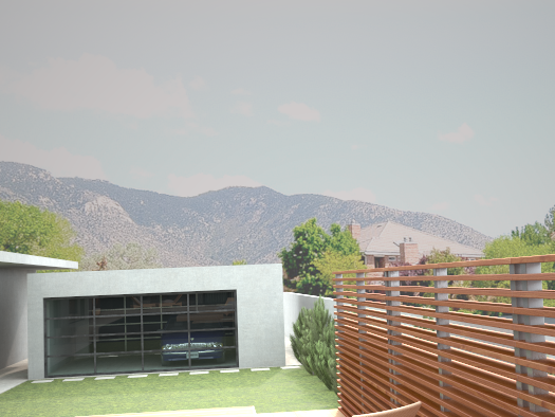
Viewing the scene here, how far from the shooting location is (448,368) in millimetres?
6178

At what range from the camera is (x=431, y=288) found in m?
6.58

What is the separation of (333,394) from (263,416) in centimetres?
719

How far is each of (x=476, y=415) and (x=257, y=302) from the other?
20.0 meters

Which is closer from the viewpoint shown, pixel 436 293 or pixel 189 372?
pixel 436 293

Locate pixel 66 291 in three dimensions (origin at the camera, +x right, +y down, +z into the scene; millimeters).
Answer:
(-5623, 2216, 25336)

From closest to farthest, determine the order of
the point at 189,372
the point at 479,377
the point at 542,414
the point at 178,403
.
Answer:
the point at 542,414 < the point at 479,377 < the point at 178,403 < the point at 189,372

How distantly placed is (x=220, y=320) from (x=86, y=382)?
4.00m

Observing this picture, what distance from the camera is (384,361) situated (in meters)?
8.62

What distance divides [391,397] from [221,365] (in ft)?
58.2

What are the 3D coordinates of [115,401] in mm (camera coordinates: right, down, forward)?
(-3255, 3901, 19198)

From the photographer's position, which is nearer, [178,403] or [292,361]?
[178,403]

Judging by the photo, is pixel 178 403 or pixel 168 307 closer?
pixel 178 403

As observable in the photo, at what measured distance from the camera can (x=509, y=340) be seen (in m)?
4.88

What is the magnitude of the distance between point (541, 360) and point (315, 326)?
16.6 metres

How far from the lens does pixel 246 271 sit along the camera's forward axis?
84.3 feet

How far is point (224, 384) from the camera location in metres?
21.5

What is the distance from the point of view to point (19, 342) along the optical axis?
31.5 meters

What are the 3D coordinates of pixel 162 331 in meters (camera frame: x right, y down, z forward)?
(-3.10, 3.33, 25.54)

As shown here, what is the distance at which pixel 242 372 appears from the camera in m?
24.5

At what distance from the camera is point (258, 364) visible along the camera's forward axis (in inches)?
1005

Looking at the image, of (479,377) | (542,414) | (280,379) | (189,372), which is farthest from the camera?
(189,372)

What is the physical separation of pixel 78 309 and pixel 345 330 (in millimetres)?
15713
